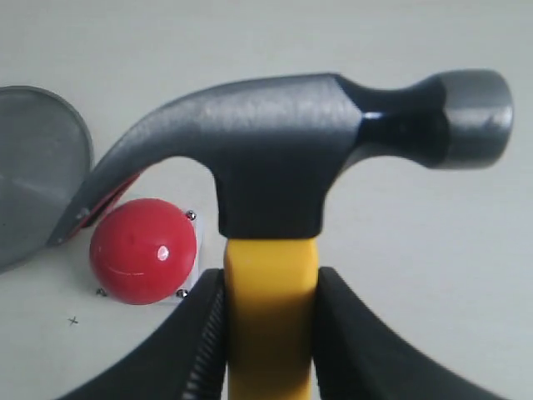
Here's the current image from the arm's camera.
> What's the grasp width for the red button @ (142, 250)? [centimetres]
9.3 centimetres.
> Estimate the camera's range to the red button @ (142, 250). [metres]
0.336 metres.
